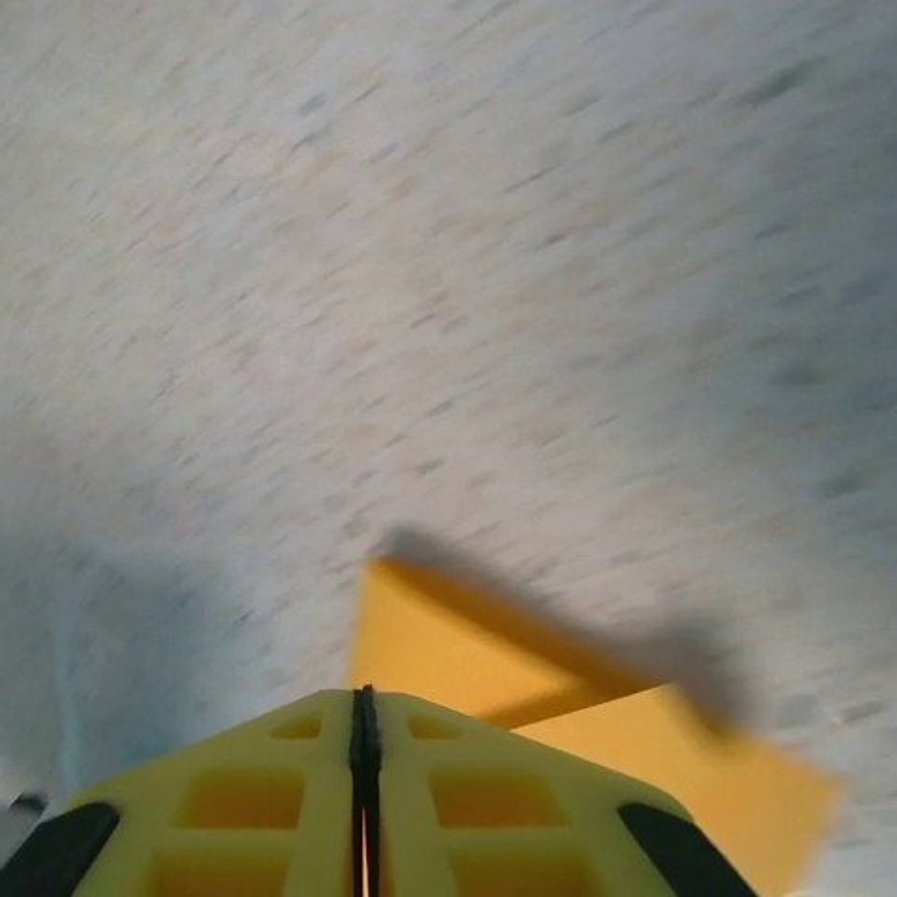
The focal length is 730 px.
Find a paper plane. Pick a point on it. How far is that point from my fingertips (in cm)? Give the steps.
Where the fingertips would meet: pixel (365, 727), depth ≈ 9.3 cm
Paper plane: pixel (455, 645), depth ≈ 15.5 cm
Ahead = object depth - fingertip depth = 15.5 - 9.3 = 6.2 cm
Right of the fingertips ≈ 2.0 cm
Down from the fingertips ≈ 0.6 cm
Straight-line distance = √(ahead² + right² + down²) = √(6.2² + 2.0² + 0.6²) = 6.5 cm
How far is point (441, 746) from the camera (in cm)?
7.3
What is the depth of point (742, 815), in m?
0.119
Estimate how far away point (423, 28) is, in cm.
15.6
